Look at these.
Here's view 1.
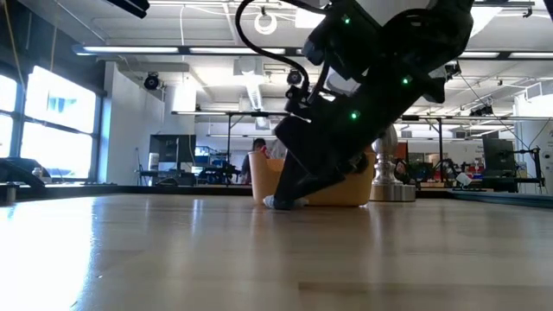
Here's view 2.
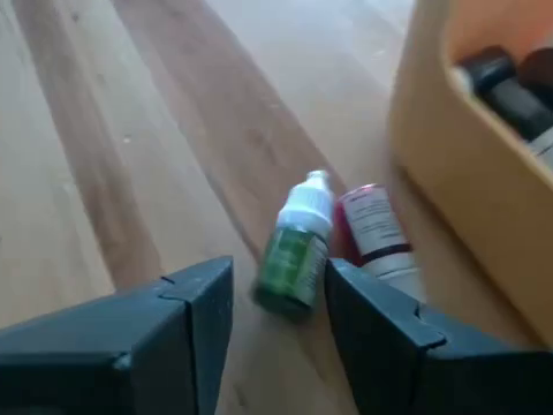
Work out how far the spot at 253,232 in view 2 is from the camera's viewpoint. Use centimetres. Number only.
12.7
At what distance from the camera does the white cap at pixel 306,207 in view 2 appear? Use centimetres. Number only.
11.2
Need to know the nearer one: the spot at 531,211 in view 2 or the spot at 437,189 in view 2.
spot at 531,211 in view 2
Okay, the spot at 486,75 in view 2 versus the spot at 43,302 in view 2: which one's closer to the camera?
spot at 43,302 in view 2
